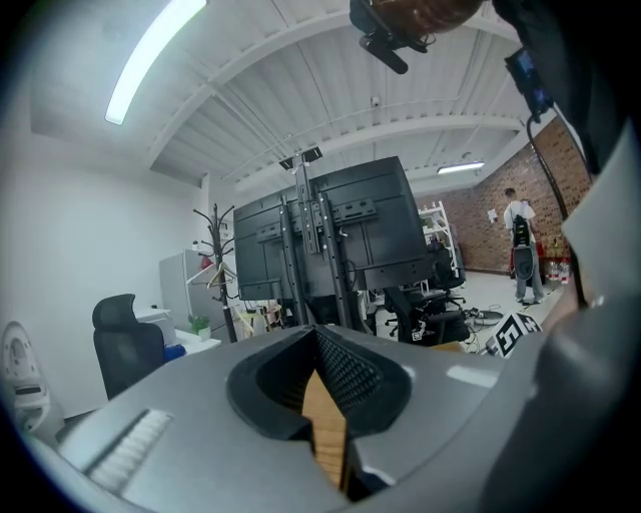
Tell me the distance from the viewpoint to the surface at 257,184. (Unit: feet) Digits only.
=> 8.0
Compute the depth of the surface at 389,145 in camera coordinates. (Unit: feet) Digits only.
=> 7.1
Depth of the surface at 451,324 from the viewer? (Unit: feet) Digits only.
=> 2.7
